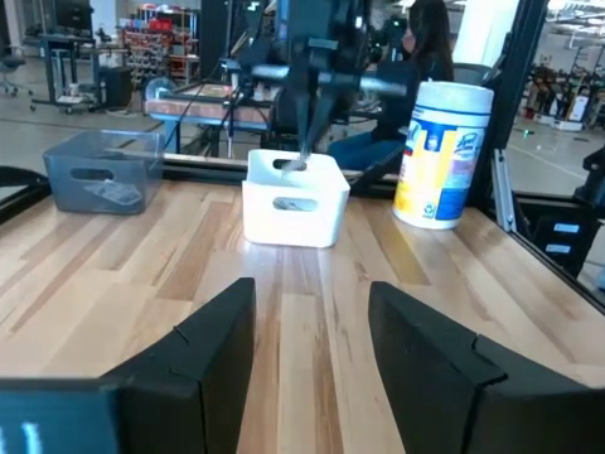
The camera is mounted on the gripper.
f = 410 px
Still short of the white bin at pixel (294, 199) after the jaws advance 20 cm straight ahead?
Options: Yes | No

Yes

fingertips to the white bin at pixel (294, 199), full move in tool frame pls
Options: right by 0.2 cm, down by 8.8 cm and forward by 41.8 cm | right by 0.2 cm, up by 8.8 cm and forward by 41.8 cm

right by 0.2 cm, down by 8.8 cm and forward by 41.8 cm

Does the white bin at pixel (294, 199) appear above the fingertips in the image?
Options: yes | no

yes

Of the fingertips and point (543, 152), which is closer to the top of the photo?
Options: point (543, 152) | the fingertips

point (543, 152)

